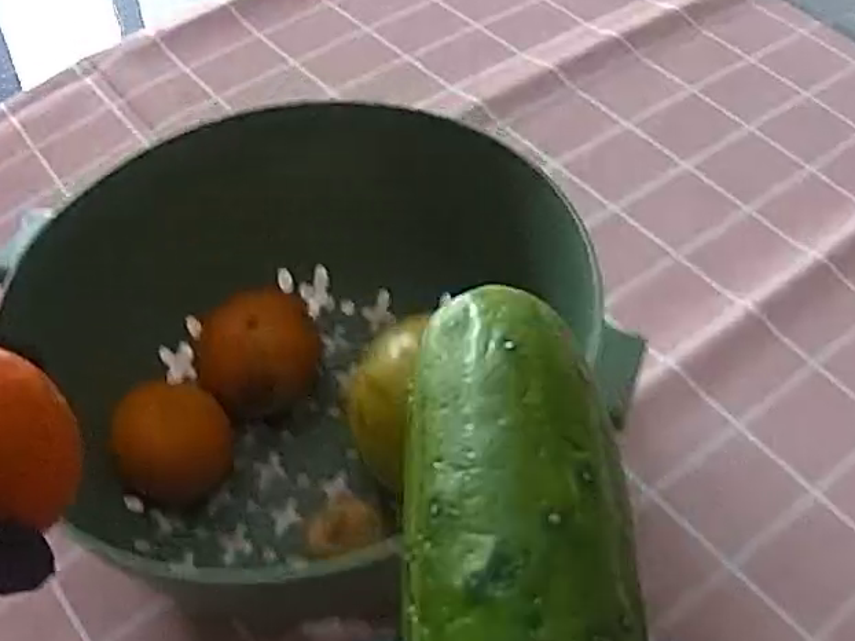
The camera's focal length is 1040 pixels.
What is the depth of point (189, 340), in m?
0.394
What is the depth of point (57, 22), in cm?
131.4
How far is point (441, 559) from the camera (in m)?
0.137
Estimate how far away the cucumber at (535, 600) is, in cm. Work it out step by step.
True size ≈ 3.2 cm
Edges: (402, 607), (641, 596)
Apparent size = √((641 - 402)² + (607 - 596)²) = 239 px
Depth = focal length × true size / apparent size = 1040 × 3.2 / 239 = 13.9 cm
